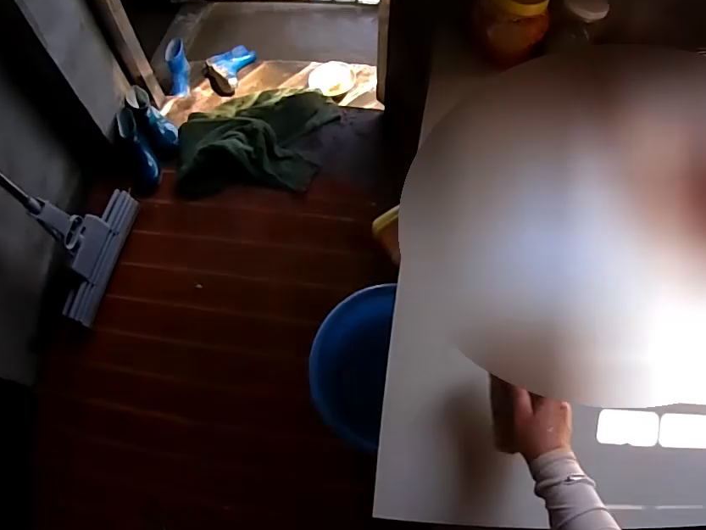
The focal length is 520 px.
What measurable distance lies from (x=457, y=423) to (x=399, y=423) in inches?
2.83

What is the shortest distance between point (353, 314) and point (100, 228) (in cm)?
88.1

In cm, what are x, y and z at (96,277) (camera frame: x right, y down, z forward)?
(-74.9, 1.5, 137.2)

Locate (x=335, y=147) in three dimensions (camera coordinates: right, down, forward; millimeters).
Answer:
(-61, -351, 1550)

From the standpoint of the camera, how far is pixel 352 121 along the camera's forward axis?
5.276ft

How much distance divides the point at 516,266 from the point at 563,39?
0.396m

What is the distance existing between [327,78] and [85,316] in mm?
1106

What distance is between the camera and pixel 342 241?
1.369 meters

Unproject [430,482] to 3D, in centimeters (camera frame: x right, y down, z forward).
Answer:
(8.2, 24.8, 55.7)

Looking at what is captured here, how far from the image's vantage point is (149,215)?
148.9cm

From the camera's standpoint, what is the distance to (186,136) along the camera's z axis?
1.565 meters

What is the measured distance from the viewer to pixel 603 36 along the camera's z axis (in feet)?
2.295

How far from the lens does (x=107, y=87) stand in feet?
4.679

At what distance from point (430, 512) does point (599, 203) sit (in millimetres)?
461

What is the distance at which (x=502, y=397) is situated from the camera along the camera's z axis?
54.9cm

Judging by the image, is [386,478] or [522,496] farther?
[386,478]

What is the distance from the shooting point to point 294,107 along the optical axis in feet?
5.238

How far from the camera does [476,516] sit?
20.99 inches

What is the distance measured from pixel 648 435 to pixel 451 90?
595 millimetres
